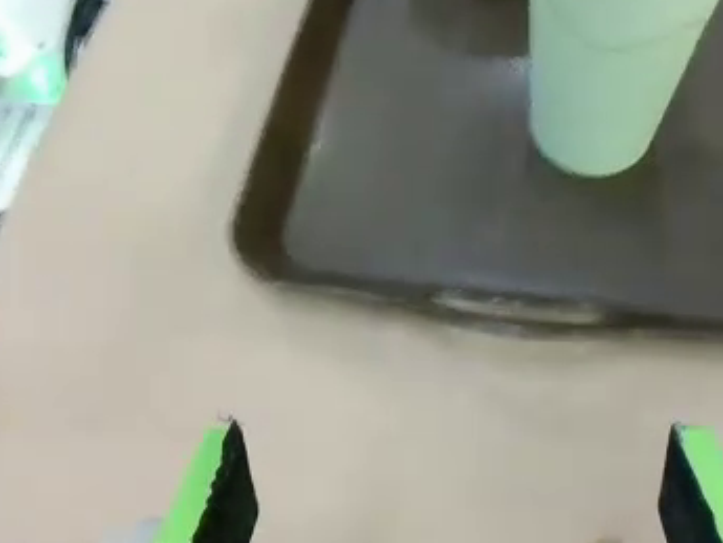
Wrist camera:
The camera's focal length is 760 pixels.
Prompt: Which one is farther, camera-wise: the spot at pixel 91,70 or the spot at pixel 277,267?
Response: the spot at pixel 91,70

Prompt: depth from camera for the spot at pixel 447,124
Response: around 40.2 cm

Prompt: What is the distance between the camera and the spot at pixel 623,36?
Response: around 26.8 cm

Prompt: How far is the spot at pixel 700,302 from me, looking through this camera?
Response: around 34.0 cm

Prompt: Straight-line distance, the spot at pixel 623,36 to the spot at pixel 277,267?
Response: around 19.7 cm

